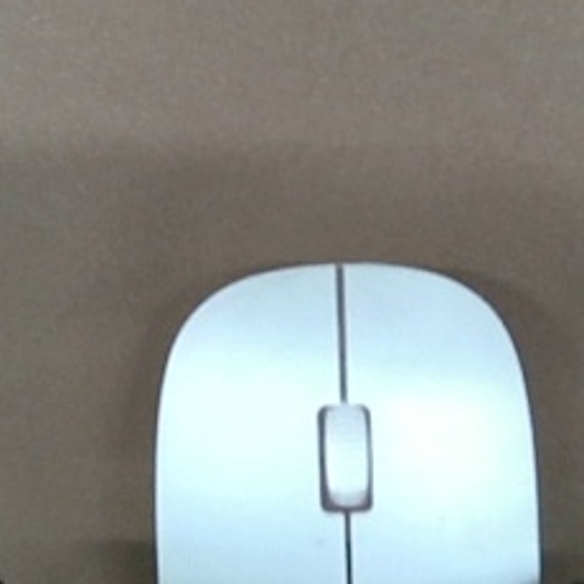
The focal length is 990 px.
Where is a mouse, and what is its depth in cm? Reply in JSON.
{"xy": [344, 440], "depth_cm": 13.9}
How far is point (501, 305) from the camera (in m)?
0.159
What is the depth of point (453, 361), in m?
0.141
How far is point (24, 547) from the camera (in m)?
0.166
